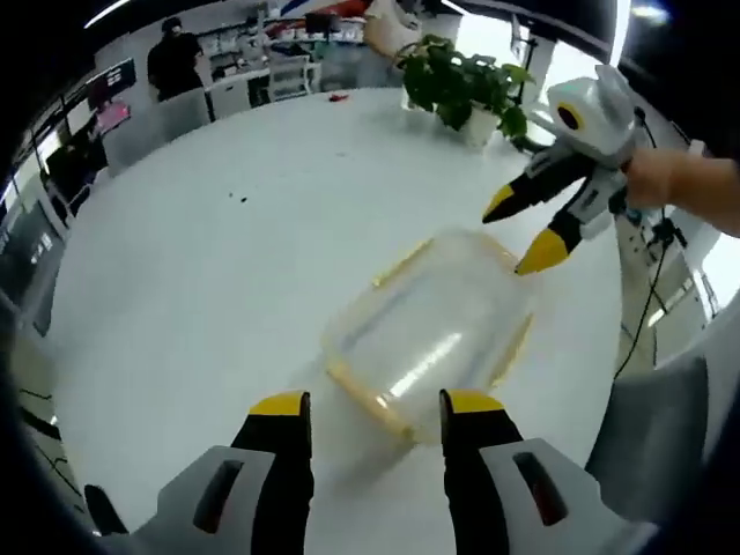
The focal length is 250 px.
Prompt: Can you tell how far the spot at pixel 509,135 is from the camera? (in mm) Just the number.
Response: 509

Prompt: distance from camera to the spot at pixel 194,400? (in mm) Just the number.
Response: 157

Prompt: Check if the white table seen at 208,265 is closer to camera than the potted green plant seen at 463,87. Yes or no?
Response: yes

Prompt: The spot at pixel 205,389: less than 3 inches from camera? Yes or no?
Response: no

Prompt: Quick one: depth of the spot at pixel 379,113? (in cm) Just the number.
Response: 63

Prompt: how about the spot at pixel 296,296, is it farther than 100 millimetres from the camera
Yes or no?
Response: yes

